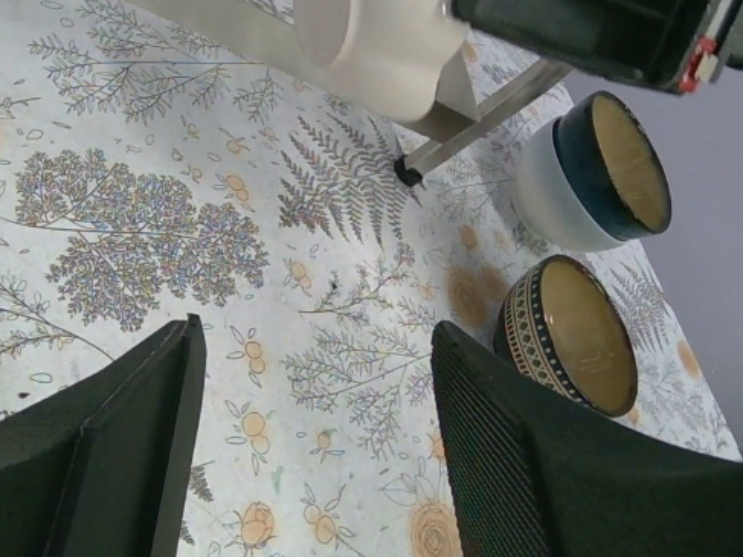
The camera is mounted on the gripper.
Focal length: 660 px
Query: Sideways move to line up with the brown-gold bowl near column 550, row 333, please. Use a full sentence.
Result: Centering the tool tip on the brown-gold bowl near column 550, row 333 calls for a sideways translation of 0.144 m right.
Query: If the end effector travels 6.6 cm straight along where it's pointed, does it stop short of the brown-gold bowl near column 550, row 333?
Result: Yes
